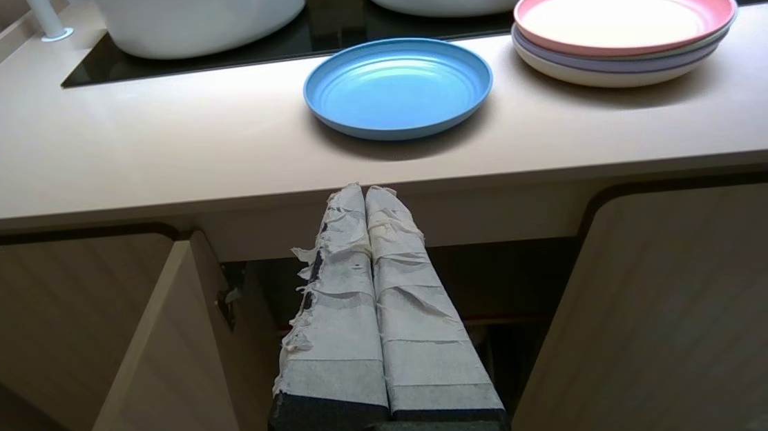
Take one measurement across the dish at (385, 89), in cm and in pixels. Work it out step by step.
Actual size: about 19.6 cm
Edges: (303, 89), (490, 89)
Apparent size = 490 - 303 = 187 px
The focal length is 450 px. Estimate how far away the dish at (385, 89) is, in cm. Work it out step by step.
Distance = focal length * actual size / apparent size = 450 * 19.6 / 187 = 47.2 cm
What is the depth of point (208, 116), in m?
0.524
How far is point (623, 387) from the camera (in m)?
0.690
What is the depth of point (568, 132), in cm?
41.7
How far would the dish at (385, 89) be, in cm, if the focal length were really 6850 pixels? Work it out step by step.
Distance = focal length * actual size / apparent size = 6850 * 19.6 / 187 = 718.0 cm
